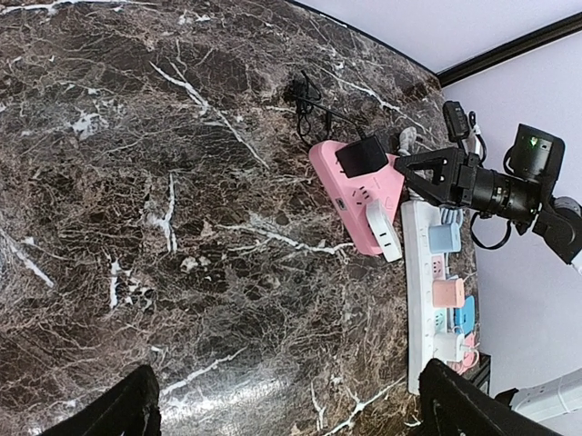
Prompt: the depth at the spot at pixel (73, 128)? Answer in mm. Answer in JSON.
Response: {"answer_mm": 224}

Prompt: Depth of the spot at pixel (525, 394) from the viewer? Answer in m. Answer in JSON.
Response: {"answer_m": 0.361}

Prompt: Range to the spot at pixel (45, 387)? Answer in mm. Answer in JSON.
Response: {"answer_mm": 178}

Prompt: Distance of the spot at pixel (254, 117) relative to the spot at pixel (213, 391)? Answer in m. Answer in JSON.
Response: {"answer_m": 0.287}

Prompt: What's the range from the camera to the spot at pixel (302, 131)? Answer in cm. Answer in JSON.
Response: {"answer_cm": 36.7}

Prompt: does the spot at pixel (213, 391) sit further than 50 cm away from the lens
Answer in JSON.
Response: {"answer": false}

